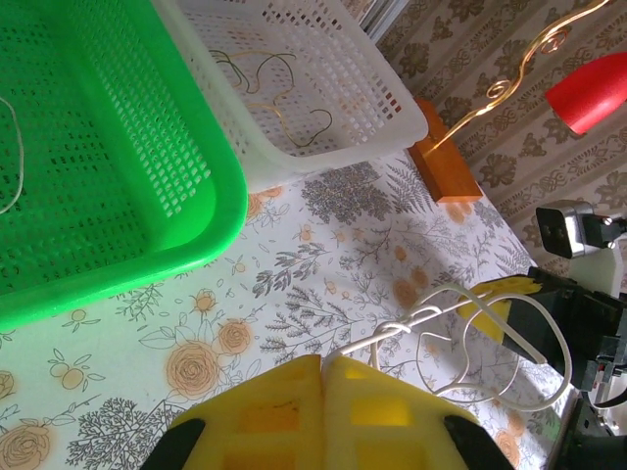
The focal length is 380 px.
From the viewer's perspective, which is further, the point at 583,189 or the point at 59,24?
the point at 583,189

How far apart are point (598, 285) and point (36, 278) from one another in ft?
1.330

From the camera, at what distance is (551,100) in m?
0.546

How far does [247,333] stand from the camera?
32.4 centimetres

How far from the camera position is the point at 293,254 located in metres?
0.391

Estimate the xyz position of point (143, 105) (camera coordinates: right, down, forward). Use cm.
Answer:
(-14.3, -10.8, 31.3)

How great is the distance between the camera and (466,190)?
623mm

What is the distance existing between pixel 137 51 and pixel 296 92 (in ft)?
0.802

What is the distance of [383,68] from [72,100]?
34.1 cm

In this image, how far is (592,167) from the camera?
2.055ft

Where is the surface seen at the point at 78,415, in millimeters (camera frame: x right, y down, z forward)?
(-150, 113, 237)

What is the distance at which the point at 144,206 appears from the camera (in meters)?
0.319

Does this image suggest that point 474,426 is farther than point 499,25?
No

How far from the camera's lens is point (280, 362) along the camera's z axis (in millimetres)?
327

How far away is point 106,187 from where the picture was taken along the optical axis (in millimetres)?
313

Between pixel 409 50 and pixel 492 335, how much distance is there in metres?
0.670

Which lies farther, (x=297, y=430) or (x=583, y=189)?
(x=583, y=189)
